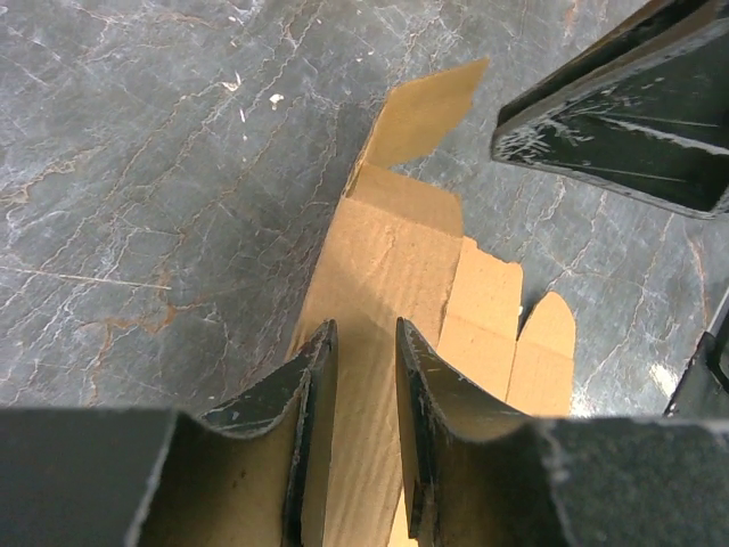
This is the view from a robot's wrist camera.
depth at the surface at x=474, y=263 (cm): 29
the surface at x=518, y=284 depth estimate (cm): 30
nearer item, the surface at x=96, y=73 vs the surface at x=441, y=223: surface at x=441, y=223
